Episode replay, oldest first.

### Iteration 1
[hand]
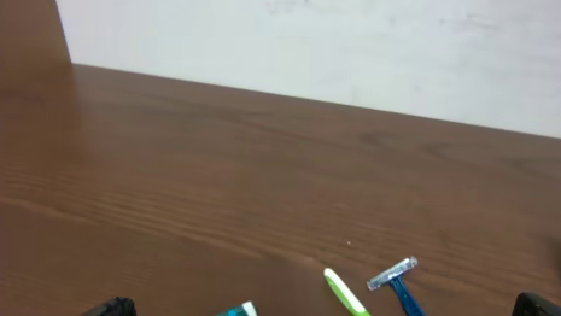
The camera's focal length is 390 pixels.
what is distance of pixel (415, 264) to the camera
About 322 millimetres.

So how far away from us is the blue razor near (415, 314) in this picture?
About 276 millimetres.


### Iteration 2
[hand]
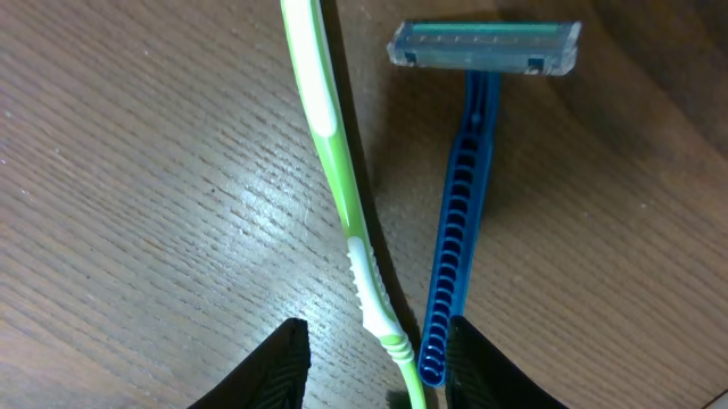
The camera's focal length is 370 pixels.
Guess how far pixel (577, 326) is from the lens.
About 126 millimetres.

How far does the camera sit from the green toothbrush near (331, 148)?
About 101 millimetres.

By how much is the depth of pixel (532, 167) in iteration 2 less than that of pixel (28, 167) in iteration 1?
332 millimetres.

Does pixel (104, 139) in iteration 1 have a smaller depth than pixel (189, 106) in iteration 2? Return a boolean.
False


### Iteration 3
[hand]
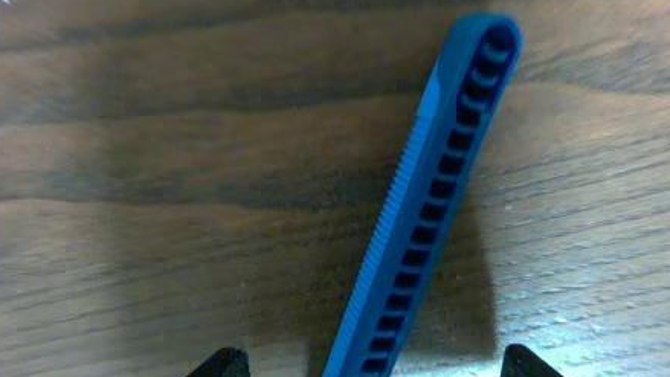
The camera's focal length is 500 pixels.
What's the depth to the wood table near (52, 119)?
About 97 millimetres.

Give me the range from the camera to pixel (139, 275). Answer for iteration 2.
About 132 millimetres.

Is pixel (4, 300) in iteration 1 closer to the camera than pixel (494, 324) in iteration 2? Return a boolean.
False

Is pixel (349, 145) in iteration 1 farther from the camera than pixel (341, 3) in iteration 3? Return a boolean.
True

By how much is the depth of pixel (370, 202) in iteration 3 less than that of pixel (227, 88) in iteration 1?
555 millimetres.

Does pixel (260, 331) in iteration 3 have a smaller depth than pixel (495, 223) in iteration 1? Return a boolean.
True

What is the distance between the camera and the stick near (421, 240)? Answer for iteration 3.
About 89 millimetres.

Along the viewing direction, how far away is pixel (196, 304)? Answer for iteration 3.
About 101 millimetres.

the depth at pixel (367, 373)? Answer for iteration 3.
About 93 millimetres.

